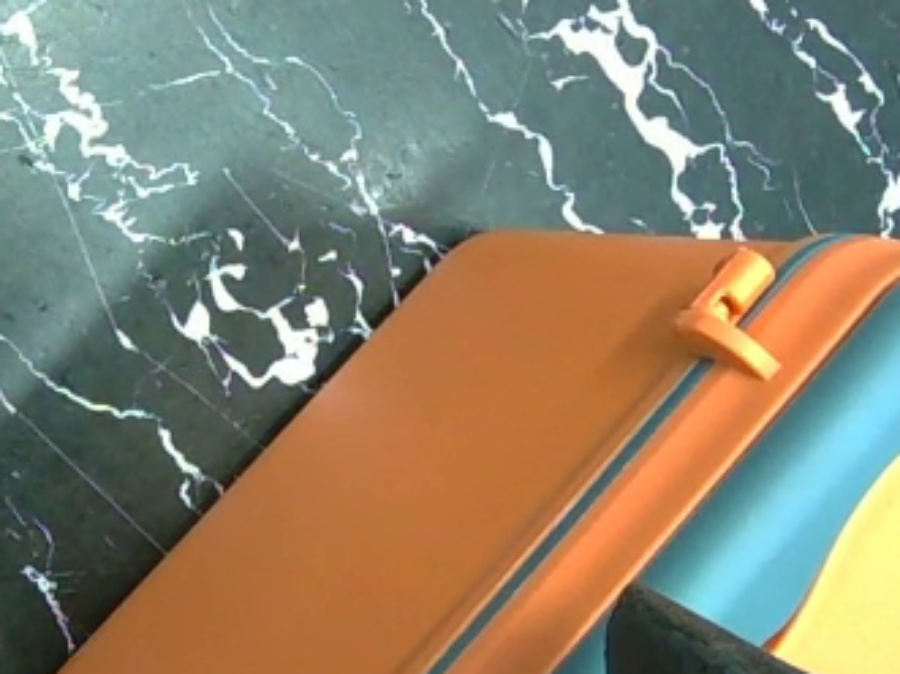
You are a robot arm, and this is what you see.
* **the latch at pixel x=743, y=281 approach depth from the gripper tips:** 6.2 centimeters.
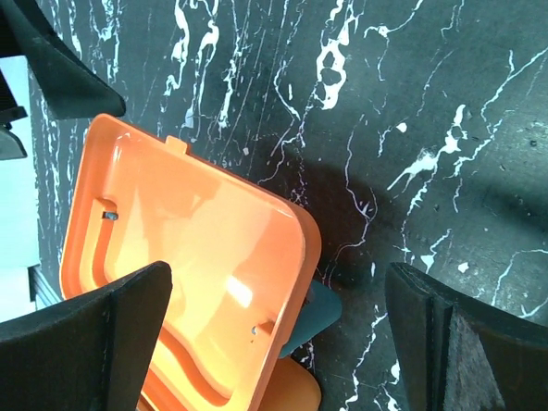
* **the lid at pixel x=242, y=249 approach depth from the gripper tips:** 4.4 centimeters.
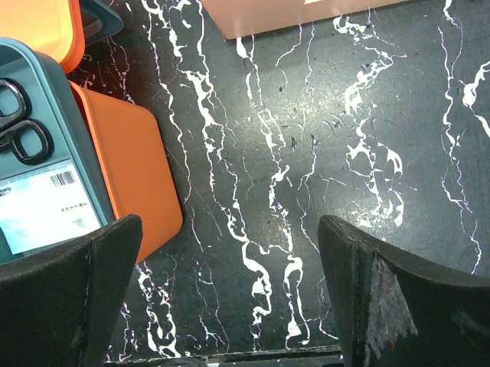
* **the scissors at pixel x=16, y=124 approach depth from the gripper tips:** 9.4 centimeters.
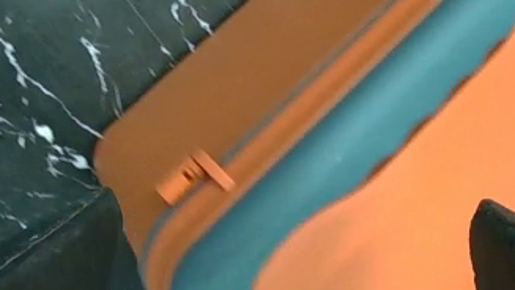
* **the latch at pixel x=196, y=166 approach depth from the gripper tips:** 3.3 centimeters.
